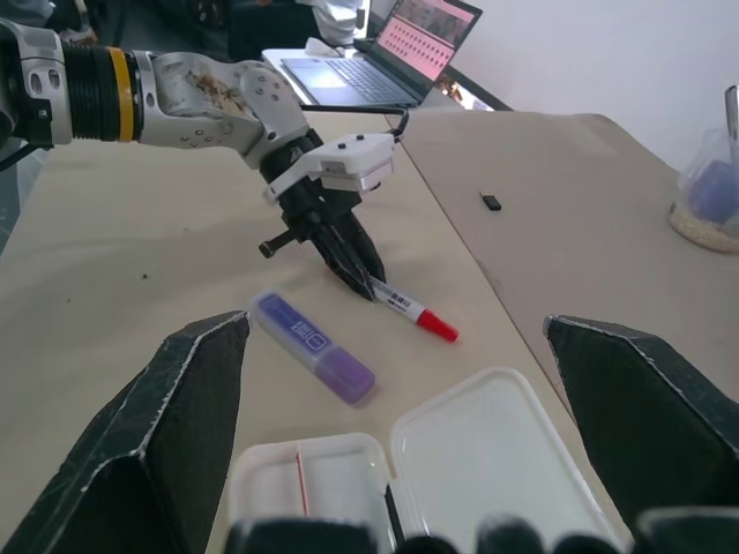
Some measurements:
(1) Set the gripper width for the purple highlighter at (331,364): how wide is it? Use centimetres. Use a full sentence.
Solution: Width-wise, the purple highlighter at (331,364) comes in at 2.5 centimeters.
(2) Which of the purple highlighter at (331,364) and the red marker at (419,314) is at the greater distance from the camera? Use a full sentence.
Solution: Comparing the red marker at (419,314) and the purple highlighter at (331,364), the more distant object is the red marker.
